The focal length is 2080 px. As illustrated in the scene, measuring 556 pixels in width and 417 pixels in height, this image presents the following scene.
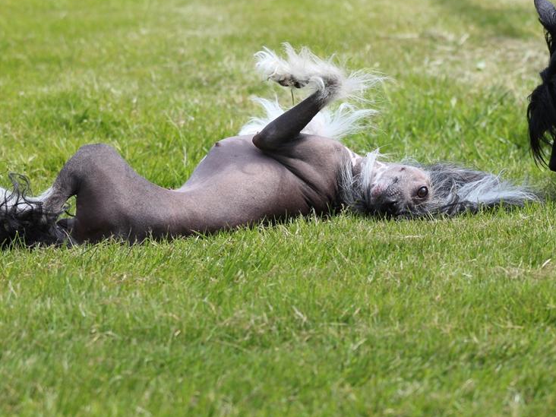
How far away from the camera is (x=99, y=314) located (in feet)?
21.8

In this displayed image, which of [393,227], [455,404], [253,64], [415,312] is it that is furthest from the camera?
[253,64]

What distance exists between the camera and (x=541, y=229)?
27.5ft

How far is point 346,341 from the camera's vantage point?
20.7ft

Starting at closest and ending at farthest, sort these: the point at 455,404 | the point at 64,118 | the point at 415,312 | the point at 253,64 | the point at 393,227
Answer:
the point at 455,404 < the point at 415,312 < the point at 393,227 < the point at 64,118 < the point at 253,64

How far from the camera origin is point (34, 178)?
1079 centimetres

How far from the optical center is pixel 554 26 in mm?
9176

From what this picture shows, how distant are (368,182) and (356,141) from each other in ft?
6.88

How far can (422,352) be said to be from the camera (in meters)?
6.18

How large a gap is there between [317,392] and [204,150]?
19.4ft

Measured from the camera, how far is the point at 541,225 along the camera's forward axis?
8.59 metres

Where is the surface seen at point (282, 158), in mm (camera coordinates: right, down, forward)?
(23, -233, 9671)

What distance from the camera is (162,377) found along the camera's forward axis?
5891 mm

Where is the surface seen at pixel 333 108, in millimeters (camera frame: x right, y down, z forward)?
(304, -545, 11333)

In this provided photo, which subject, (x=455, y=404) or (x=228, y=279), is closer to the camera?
(x=455, y=404)

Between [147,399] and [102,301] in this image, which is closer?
[147,399]

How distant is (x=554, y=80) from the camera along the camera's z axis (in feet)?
29.7

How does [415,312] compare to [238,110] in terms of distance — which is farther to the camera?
[238,110]

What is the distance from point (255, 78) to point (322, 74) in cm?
564

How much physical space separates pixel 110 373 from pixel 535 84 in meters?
8.91

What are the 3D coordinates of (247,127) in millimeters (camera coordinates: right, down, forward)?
(-151, -409, 10500)

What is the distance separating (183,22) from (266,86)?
5.49m

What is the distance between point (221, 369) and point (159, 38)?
1220cm
